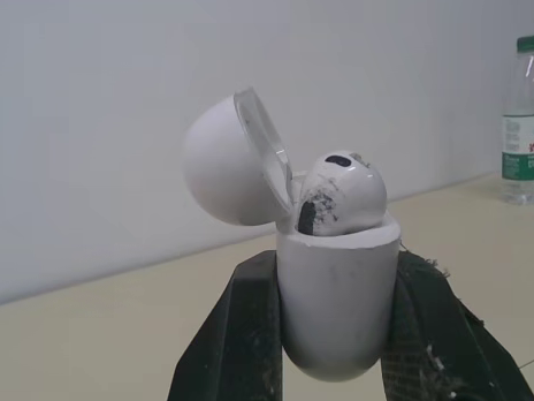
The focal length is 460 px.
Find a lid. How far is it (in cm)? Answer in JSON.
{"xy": [237, 173], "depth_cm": 6.6}
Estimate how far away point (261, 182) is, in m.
0.066
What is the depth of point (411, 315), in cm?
7.0
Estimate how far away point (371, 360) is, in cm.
7.8
